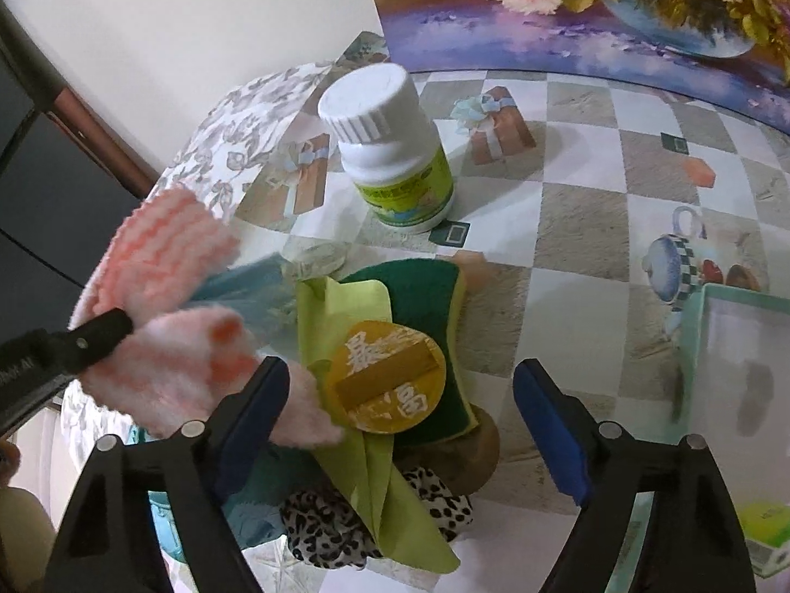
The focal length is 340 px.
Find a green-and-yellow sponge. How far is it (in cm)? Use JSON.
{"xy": [423, 298], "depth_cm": 16.7}
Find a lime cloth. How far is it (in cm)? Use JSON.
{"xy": [386, 488], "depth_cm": 11.3}
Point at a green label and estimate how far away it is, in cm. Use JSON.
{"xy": [406, 194], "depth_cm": 18.4}
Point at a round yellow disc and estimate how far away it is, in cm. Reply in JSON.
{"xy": [384, 375], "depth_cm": 13.0}
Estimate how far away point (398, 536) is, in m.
0.102
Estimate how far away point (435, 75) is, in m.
0.310
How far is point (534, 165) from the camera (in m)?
0.219
